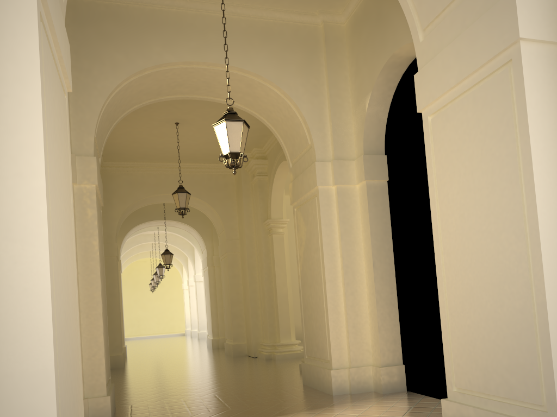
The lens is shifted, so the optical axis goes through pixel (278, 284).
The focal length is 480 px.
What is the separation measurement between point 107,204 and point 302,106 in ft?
30.3

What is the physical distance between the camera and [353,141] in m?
8.35

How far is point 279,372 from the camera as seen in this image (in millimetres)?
11314

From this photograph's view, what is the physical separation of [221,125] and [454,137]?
2.86 m

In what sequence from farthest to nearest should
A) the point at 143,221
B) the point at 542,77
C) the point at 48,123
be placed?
1. the point at 143,221
2. the point at 542,77
3. the point at 48,123

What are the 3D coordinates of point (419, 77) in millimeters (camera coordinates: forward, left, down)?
(5193, -1539, -2255)

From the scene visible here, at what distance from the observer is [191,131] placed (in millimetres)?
13204

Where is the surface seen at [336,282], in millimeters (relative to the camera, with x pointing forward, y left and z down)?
(8182, -995, -30)

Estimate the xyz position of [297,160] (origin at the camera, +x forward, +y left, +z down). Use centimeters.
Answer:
(917, -36, -238)

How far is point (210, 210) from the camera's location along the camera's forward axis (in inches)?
660

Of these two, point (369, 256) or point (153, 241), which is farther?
point (153, 241)

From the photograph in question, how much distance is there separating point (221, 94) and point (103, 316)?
4.66 m

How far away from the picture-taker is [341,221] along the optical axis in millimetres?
8178

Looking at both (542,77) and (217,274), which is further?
(217,274)

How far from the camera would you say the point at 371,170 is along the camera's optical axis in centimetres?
802

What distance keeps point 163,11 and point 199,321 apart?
22.9 m

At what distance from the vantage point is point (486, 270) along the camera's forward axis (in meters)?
4.43

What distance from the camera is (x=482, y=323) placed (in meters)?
4.52

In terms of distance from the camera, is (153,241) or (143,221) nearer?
(143,221)

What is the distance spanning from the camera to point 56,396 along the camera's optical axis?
9.07ft

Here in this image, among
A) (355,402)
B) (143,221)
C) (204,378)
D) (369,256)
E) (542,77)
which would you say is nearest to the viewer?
(542,77)

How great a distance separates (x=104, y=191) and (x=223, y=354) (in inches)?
273

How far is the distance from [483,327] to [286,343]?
1007 cm
